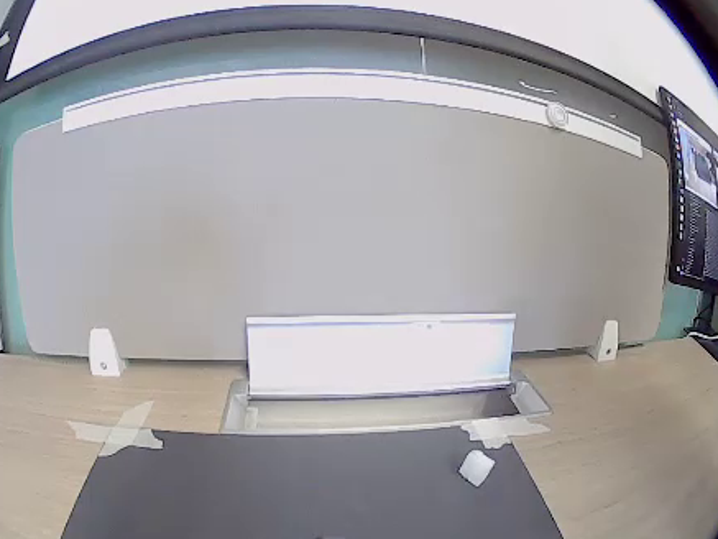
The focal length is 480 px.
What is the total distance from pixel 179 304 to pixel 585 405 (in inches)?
19.23

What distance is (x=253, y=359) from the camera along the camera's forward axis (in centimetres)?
50.2

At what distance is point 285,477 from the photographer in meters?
0.349

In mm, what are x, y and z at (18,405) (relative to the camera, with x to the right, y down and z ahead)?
(-409, 154, 387)

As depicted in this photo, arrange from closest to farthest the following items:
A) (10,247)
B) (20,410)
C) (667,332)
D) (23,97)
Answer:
(20,410) → (23,97) → (10,247) → (667,332)

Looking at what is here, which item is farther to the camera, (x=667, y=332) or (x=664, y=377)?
(x=667, y=332)

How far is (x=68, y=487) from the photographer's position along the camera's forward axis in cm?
28.2

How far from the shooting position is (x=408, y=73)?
1.617 feet

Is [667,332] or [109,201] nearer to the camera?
[109,201]

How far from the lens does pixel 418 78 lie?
454 mm

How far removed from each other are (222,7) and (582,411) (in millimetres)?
606

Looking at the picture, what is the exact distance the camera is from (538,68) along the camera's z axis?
19.40 inches

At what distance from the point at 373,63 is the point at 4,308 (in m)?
0.648

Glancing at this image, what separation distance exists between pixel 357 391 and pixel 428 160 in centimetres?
26.9

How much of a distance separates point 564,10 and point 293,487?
0.647m

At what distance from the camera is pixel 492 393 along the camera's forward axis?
0.524m

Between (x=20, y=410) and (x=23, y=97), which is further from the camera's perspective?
(x=23, y=97)

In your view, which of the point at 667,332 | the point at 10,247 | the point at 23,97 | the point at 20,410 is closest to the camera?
the point at 20,410

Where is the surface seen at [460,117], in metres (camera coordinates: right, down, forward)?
(0.114, -0.169, 0.469)

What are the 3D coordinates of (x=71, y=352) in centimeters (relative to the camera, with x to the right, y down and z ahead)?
(-37.4, 10.1, 49.5)

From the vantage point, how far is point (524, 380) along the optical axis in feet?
1.724

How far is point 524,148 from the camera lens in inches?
19.11

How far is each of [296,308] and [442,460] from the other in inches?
9.22
